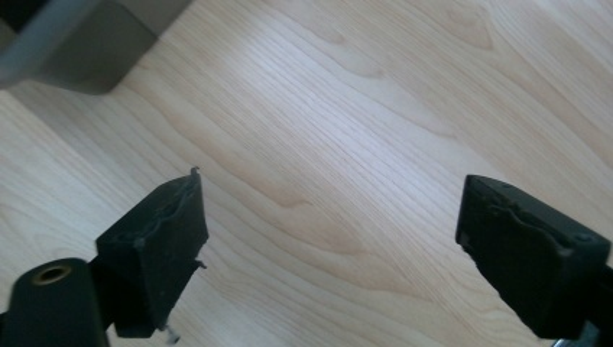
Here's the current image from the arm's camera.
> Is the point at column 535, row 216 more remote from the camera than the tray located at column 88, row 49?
no
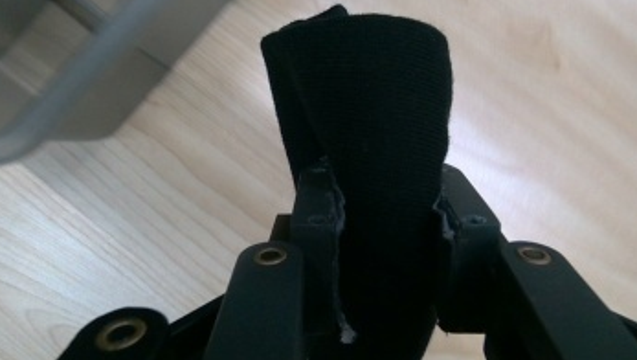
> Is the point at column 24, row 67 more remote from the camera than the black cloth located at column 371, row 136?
yes
